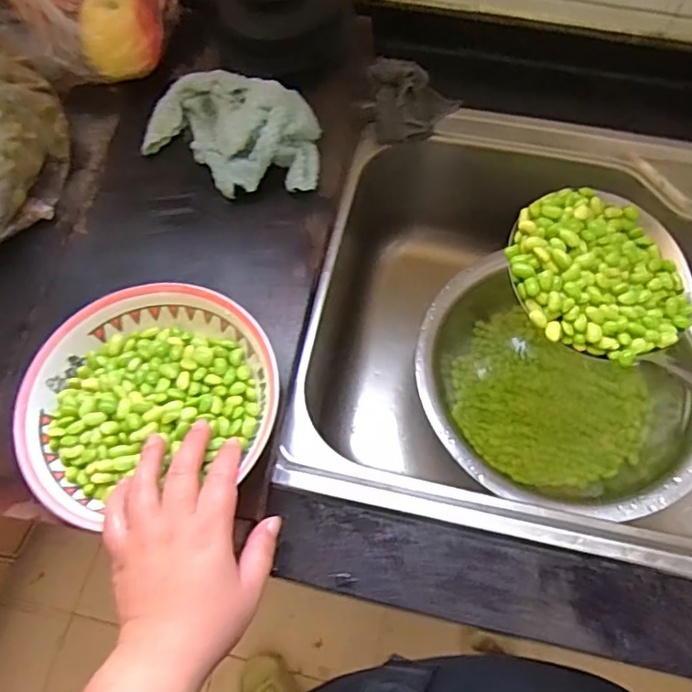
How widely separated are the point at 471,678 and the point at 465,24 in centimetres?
64.9

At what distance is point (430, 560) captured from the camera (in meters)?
0.447

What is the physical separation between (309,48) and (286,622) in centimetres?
100.2

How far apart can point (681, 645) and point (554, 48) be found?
0.596m

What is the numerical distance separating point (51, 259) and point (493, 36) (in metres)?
0.529

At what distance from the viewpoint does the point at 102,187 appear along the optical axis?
56.1cm

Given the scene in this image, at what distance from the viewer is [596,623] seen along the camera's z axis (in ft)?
1.406

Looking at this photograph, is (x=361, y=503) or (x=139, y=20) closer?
(x=361, y=503)

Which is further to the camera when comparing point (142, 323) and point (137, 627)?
point (142, 323)

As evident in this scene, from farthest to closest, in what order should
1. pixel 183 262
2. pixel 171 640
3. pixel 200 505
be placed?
1. pixel 183 262
2. pixel 200 505
3. pixel 171 640

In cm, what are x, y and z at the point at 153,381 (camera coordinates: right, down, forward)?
(-14.2, 2.6, 43.2)

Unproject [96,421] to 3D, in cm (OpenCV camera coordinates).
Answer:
(-17.6, 5.3, 41.6)

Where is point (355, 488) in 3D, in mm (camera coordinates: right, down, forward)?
(8, 114, 472)

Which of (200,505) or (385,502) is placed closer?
(200,505)

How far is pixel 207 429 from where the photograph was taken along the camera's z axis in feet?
1.329

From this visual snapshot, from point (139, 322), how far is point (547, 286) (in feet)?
1.020

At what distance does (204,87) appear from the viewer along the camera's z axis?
0.571 meters

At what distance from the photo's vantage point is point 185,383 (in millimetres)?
431

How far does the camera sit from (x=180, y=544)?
13.64 inches

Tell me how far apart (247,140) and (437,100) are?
223 mm

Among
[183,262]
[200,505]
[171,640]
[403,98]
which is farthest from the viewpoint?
[403,98]

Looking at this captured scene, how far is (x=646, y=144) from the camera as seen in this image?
614 millimetres

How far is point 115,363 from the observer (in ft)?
1.466
